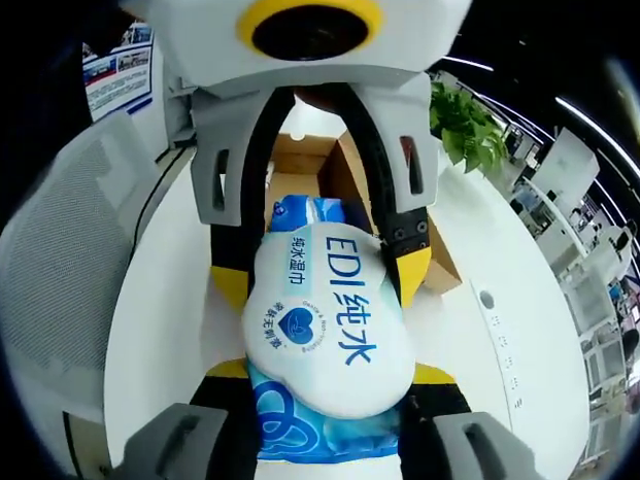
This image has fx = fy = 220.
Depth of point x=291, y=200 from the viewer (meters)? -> 0.291 meters
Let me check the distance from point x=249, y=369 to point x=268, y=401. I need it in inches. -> 0.6 inches
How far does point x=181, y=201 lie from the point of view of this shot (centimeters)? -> 33.1 centimeters
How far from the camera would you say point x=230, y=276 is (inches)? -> 4.0 inches
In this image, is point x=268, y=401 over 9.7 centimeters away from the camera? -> No
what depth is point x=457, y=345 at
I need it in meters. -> 0.237 meters
